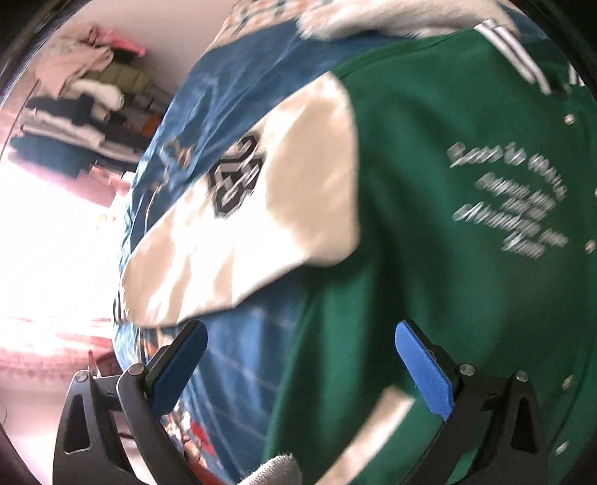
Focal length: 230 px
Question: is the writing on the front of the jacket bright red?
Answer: no, the writing on the jacket is white.

Question: Please determine whether the blue sheet at column 231, row 101 is closer to the camera than the green jacket at column 448, row 224.
Answer: Nope

Question: Distance from camera to pixel column 175, row 136: does it exceed 680 millimetres?
Answer: Nope

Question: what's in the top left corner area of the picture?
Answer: a pile of clothes

Question: Can you tell how far pixel column 166, row 106 is from the camera, in mm? Digits only.
Answer: 1259

Question: Distance, pixel column 262, row 227 to the blue sheet at column 231, row 101, in mm? Digits only.
Answer: 267

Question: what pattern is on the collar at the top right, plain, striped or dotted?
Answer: striped

